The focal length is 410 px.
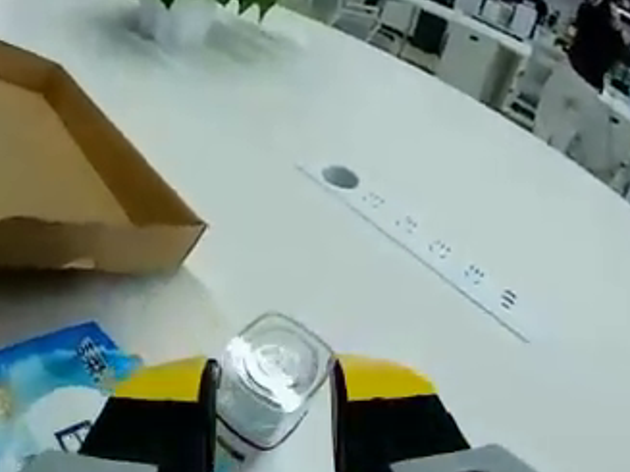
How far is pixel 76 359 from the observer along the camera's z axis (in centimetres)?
15.7

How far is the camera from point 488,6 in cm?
438.4

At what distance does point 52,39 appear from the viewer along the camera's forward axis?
0.518 metres

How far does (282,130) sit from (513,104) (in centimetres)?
274.3

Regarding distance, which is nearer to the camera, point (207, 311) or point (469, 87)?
point (207, 311)

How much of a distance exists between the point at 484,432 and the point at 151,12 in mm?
725

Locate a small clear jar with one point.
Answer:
[276, 372]

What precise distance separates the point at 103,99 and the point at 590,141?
2.733m

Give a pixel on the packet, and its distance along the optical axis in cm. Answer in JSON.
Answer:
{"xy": [20, 405], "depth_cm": 13.0}

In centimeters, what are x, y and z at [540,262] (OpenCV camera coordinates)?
(25.3, 3.7, 40.7)

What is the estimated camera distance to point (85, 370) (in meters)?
0.155

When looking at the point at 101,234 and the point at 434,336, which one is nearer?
the point at 101,234

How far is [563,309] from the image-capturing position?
14.11 inches

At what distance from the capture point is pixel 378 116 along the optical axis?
58.0 centimetres

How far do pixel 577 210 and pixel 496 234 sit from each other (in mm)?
247

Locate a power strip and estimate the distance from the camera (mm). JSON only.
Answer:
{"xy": [424, 237], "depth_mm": 384}

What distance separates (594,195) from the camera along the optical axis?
628 millimetres

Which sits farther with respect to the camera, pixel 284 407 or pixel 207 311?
pixel 207 311

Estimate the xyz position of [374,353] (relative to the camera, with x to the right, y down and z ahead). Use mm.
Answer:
(42, 81, 270)

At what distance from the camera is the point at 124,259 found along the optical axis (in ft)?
0.691
